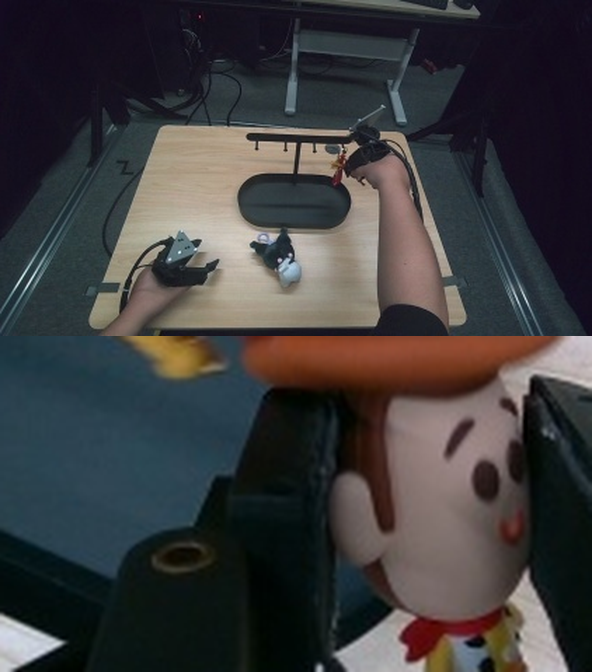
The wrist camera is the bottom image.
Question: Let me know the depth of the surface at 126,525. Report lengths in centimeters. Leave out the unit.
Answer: 24.2

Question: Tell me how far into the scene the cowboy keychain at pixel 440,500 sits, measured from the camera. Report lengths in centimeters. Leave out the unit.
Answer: 8.8

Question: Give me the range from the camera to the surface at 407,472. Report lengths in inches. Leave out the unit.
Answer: 3.5

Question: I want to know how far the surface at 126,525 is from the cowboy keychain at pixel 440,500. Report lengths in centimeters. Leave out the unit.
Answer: 16.9

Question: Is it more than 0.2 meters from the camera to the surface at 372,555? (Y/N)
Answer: N

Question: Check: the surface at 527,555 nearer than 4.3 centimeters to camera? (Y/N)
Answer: N

